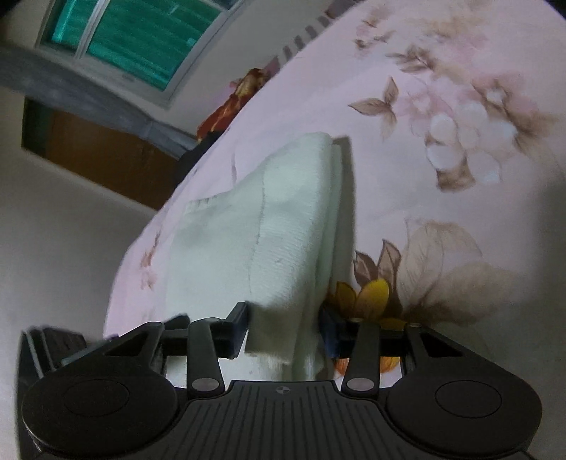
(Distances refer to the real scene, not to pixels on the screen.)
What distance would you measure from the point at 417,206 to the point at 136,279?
25.08 inches

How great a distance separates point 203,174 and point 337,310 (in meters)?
0.371

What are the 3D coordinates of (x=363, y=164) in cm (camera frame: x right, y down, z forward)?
(5.6, -5.7, 17.1)

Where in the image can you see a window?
(134,38)

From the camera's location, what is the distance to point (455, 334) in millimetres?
93

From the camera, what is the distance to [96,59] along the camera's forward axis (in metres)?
1.250

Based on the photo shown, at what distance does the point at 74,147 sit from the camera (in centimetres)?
179.9

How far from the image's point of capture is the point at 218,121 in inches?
49.56

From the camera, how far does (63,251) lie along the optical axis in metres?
1.869

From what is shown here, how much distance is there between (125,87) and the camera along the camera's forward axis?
1.498 meters

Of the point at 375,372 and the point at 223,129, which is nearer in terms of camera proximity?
the point at 375,372

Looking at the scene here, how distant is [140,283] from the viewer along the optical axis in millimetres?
538

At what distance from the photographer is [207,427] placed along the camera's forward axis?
0.043 m

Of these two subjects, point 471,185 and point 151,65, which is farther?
point 151,65

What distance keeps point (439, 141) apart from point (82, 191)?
309.3 cm

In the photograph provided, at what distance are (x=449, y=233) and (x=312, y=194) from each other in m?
0.080

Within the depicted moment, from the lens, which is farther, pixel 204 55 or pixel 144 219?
pixel 144 219

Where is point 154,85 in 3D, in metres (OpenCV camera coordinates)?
(-0.997, -1.240, 1.575)

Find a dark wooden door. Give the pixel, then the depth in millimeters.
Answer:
(95,145), 1846 millimeters
